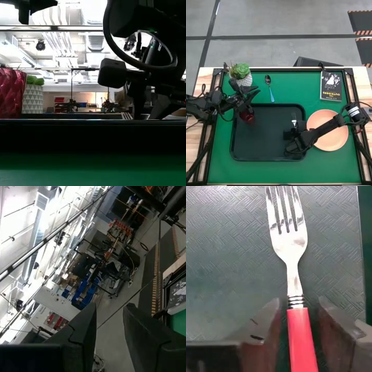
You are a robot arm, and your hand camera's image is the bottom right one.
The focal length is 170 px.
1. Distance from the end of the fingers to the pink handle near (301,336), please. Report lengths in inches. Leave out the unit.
0.7
